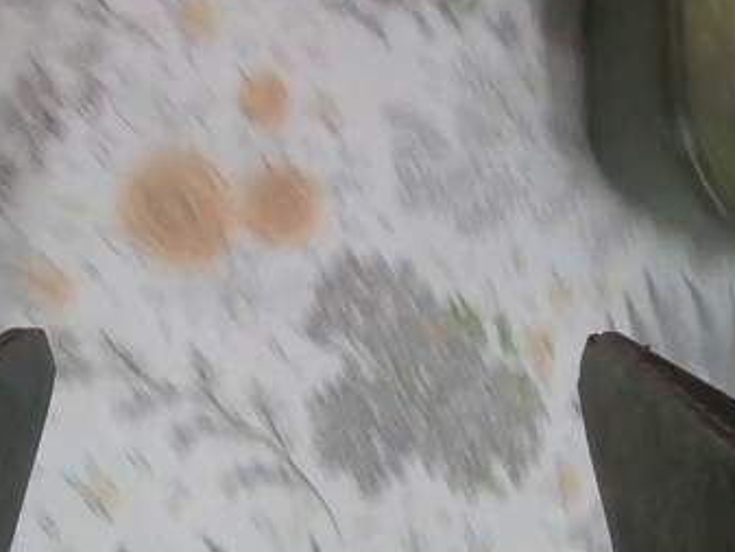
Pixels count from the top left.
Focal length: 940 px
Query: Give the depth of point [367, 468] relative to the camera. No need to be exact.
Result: It's about 35 cm away.
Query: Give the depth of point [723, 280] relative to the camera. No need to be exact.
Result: It's about 50 cm away.
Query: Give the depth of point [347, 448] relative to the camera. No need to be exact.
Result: It's about 34 cm away.
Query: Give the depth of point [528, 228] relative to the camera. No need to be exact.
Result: It's about 41 cm away.
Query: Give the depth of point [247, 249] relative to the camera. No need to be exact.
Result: It's about 32 cm away.
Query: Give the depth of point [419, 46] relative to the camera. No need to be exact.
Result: It's about 38 cm away.
